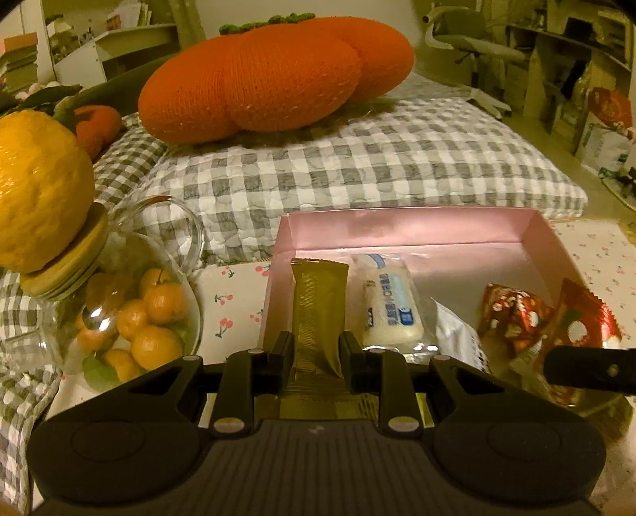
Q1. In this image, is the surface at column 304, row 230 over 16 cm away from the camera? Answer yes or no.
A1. Yes.

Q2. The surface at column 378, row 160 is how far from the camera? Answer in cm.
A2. 27.0 cm.

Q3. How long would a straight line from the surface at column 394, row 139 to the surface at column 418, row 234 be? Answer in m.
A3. 0.107 m.

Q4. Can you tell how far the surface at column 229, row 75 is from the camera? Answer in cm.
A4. 21.5 cm.

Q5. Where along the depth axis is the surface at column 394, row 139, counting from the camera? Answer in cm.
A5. 28.4 cm.

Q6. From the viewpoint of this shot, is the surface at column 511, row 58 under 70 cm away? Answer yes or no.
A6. No.

